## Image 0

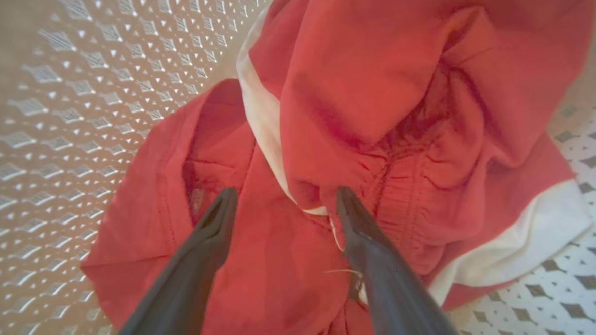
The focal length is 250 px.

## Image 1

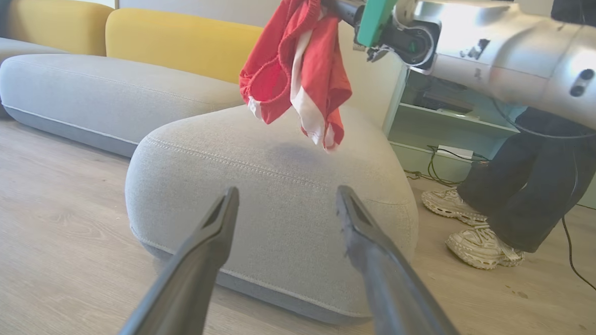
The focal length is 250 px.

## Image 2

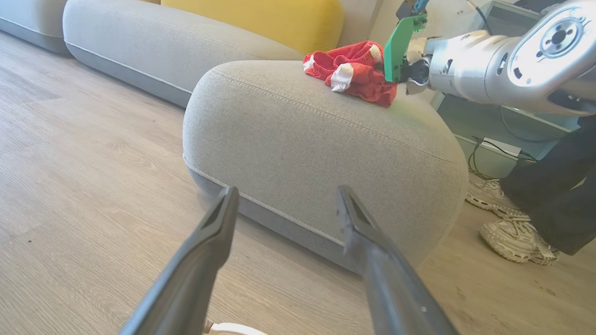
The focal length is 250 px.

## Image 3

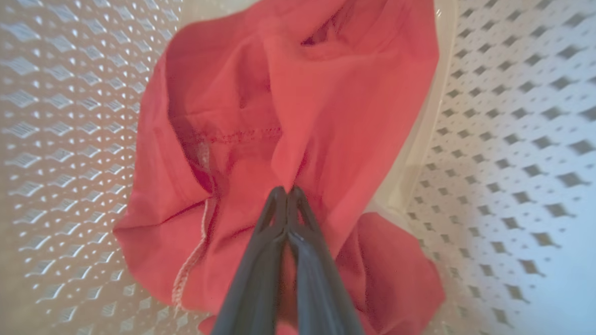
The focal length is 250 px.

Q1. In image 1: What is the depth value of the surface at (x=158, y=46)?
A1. About 1349 mm

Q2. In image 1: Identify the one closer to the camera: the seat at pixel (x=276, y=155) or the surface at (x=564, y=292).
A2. The seat at pixel (x=276, y=155)

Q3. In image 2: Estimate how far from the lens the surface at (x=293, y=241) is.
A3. About 607 mm

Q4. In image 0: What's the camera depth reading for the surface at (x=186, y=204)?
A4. About 130 mm

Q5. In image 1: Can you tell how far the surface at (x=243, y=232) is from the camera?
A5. About 437 mm

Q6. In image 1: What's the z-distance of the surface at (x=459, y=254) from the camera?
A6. About 848 mm

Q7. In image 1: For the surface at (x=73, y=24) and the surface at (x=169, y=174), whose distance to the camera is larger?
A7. The surface at (x=73, y=24)

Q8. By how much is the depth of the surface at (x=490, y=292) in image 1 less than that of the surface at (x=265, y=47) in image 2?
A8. 241 mm

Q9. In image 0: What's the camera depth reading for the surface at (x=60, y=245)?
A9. About 116 mm

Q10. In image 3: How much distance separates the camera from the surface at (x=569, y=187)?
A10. About 100 mm

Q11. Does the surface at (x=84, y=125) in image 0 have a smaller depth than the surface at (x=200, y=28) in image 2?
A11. Yes

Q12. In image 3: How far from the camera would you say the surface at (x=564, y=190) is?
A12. About 102 mm

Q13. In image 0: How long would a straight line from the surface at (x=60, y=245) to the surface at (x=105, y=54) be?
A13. About 95 mm

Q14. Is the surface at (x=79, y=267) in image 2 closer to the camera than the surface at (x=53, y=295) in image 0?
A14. No

